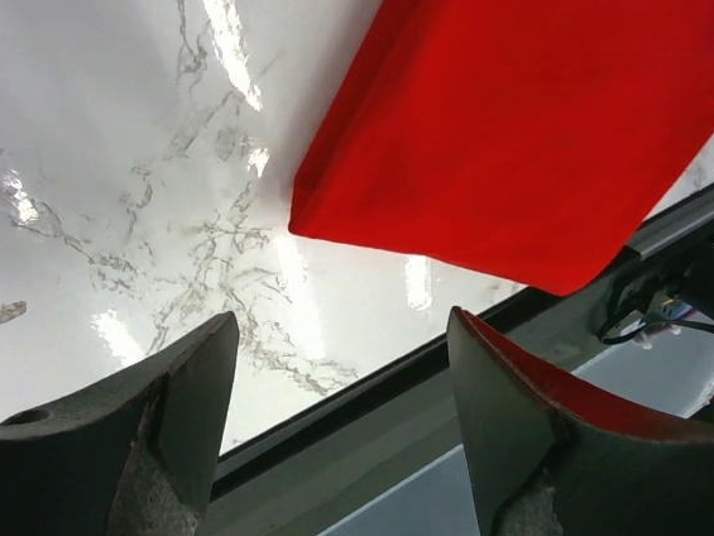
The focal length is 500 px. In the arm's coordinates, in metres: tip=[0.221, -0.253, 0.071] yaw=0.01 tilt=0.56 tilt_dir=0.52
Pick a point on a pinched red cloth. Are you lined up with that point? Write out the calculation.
Pinched red cloth: pixel (525, 100)
Spot straight below the gripper: (262, 226)
Offset right in the image ~ 0.112 m
Offset up in the image ~ 0.037 m
Image right, in the arm's axes = (cos(yaw), sin(yaw)) = (cos(0.01), sin(0.01)) = (1.000, 0.010)
Image up, in the arm's axes = (-sin(yaw), cos(yaw)) = (-0.010, 1.000)
Move = offset right * image right + offset up * image up = 0.112 * (1.000, 0.010) + 0.037 * (-0.010, 1.000) = (0.112, 0.038) m
New position = tip + move = (0.221, -0.253) + (0.112, 0.038) = (0.333, -0.215) m
Distance to move = sqrt(0.112**2 + 0.038**2) = 0.118 m
Lined up (within 0.02 m)? 0.118 >= 0.02, so no
